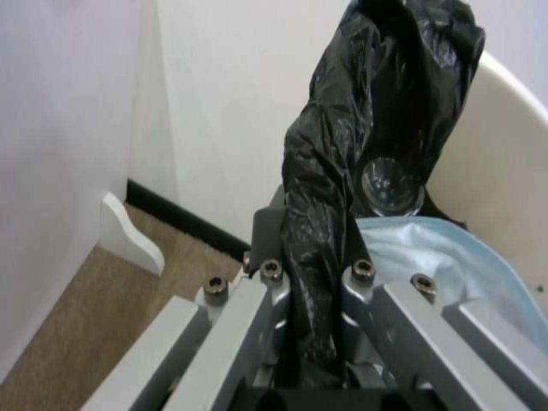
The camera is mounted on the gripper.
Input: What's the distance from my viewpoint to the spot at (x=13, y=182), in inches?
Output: About 11.6 in from the camera.
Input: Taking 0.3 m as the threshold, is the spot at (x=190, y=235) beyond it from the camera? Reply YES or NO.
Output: YES.
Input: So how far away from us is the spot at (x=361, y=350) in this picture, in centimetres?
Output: 9.1 cm from the camera.
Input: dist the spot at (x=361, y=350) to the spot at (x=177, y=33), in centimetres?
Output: Looks like 50.2 cm.
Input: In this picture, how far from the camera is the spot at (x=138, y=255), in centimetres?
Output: Approximately 57.9 cm.
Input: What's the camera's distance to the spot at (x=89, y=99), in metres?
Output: It's roughly 0.386 m from the lens.
